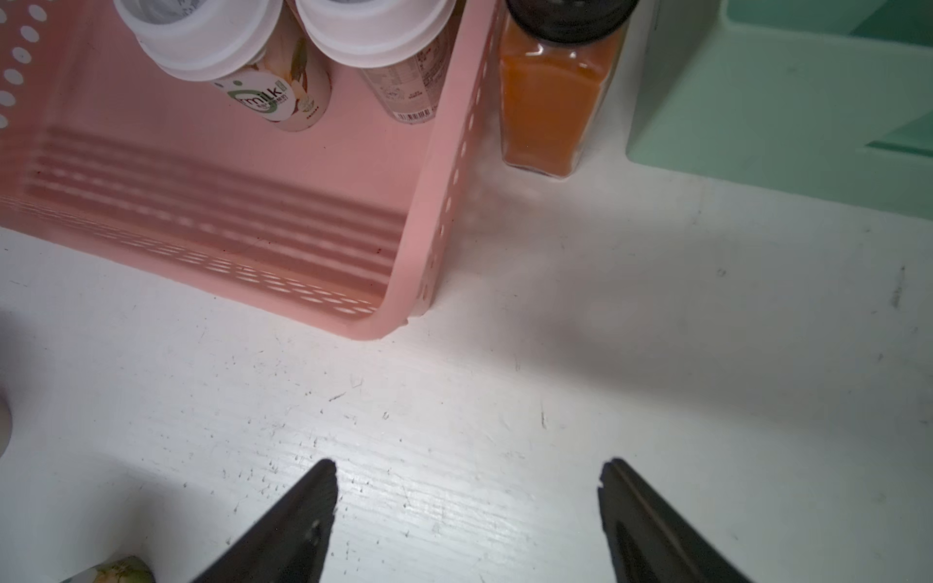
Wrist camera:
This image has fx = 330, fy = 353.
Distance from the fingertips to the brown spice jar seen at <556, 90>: 0.130 m.
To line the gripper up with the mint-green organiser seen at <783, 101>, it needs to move 0.120 m right.
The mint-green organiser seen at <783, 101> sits 0.125 m from the camera.
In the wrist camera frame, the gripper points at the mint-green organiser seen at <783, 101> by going up.
